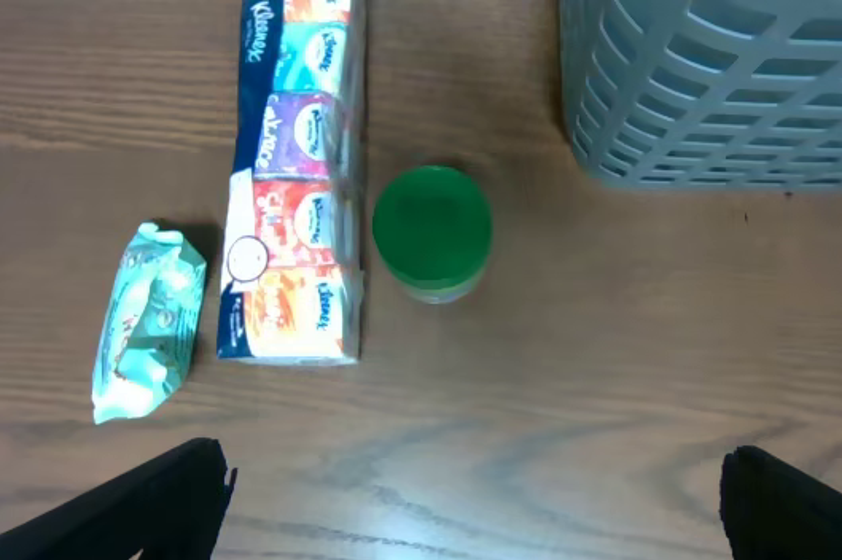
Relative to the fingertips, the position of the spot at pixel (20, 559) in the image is lower.
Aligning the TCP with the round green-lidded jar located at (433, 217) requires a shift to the left.
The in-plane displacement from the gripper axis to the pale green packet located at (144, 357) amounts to 194 millimeters left and 97 millimeters down.
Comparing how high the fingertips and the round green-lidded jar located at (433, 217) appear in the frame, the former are lower.
